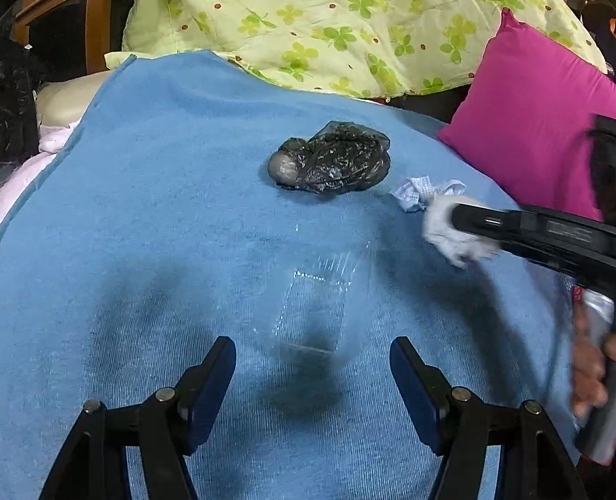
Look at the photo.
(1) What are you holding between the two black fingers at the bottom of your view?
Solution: nothing, they are open
(2) How far is the blue blanket seen at column 158, row 216 located from the crumpled black plastic bag seen at column 333, row 157 (centimeters)?
Solution: Around 16.3 cm
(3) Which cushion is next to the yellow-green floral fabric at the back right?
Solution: the bright pink one
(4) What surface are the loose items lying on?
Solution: a blue blanket or cloth
(5) I want to know how far the crumpled white paper scrap seen at column 417, row 192 is from the camera. Measure in centimeters.
Solution: Around 23.6 cm
